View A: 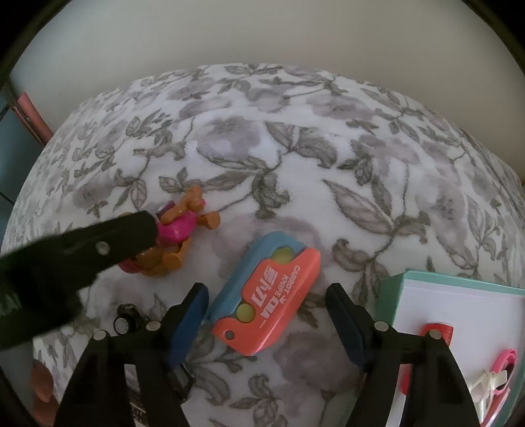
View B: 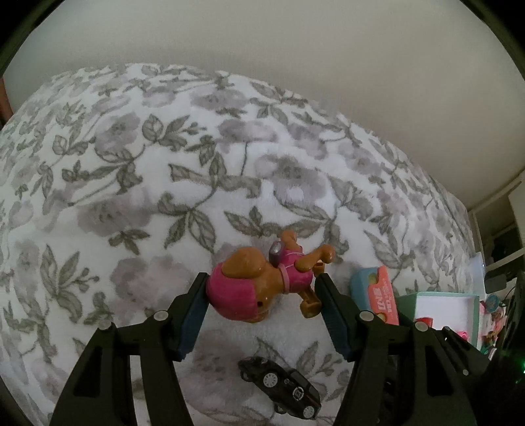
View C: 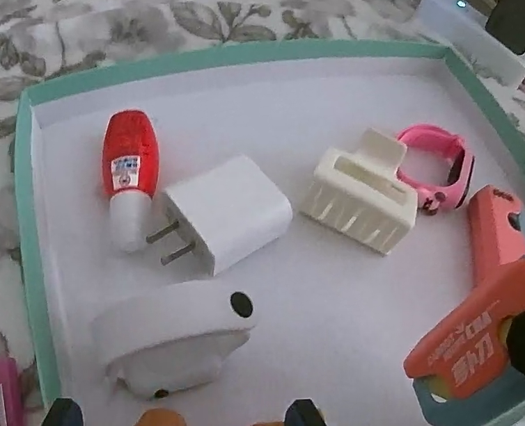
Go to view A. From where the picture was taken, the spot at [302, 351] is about 10.5 cm away.
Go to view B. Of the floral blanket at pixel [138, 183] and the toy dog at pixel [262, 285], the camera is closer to the toy dog.
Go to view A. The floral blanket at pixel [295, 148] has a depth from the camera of 15.3 cm.
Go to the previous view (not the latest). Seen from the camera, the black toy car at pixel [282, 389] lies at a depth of 9.6 cm.
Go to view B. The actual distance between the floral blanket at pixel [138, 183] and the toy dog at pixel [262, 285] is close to 14.2 cm.
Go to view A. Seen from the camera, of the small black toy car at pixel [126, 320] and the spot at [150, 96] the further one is the spot at [150, 96].
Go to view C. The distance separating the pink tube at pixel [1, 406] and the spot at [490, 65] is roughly 43.5 cm.
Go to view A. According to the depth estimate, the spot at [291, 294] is 9.9 cm from the camera.
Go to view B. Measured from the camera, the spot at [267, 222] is 17.0 cm away.
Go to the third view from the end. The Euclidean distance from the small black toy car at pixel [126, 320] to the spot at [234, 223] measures 9.6 cm.
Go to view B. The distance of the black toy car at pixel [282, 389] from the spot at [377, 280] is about 11.7 cm.
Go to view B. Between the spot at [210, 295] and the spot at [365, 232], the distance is 17.1 cm.
